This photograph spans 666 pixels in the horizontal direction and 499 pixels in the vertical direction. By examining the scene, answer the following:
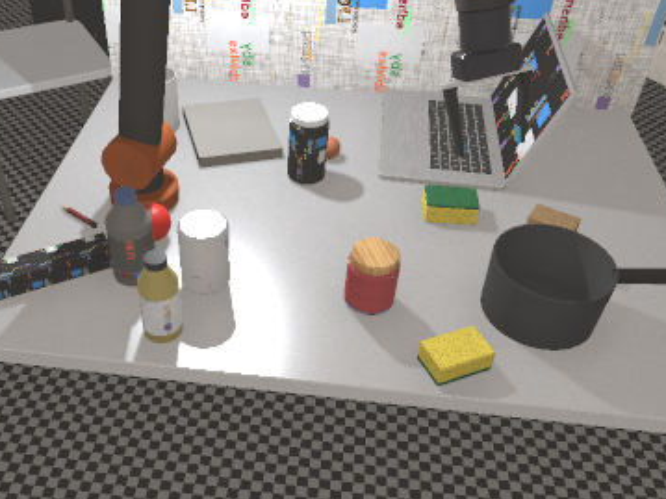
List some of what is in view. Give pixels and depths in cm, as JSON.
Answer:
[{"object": "sponge", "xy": [455, 355], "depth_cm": 96.6}, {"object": "jar", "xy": [371, 277], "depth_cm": 100.9}, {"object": "bottle", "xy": [160, 299], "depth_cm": 93.0}, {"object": "laptop", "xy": [485, 121], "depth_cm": 149.9}]

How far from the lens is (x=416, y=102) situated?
5.057 ft

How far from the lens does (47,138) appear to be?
2.65 meters

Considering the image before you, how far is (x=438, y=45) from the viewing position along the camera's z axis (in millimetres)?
1519

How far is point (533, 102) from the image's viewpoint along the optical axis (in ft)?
4.39

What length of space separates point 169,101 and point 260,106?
0.643ft

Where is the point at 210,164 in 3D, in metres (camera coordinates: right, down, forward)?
(-0.228, -0.159, 1.322)

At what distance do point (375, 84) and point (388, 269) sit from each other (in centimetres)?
69.3

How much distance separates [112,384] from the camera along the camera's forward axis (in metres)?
1.79

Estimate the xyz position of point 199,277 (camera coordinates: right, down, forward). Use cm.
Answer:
(-19.6, 4.1, 103.6)

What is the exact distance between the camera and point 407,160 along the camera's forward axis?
53.81 inches

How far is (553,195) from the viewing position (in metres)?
1.33

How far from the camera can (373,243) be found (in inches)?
40.88
